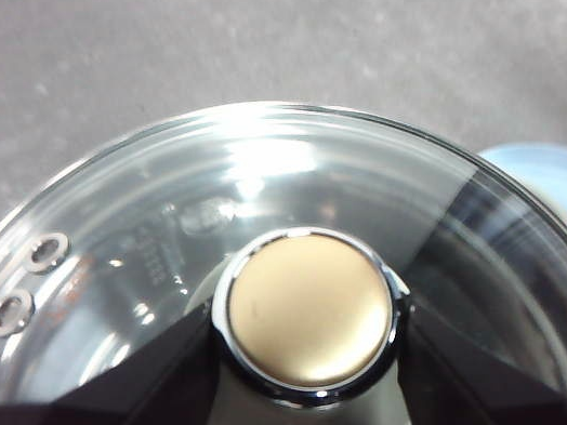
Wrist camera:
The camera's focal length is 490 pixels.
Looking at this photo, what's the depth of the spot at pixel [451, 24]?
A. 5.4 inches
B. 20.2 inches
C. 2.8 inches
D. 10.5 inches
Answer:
B
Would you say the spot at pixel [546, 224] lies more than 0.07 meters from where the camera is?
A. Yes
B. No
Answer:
A
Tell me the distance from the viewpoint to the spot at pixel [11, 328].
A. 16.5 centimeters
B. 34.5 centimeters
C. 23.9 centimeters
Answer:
A
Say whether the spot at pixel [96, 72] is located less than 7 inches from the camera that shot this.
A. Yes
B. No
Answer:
B
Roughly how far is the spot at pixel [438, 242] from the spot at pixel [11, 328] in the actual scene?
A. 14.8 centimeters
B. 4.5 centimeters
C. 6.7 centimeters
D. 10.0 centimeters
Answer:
A
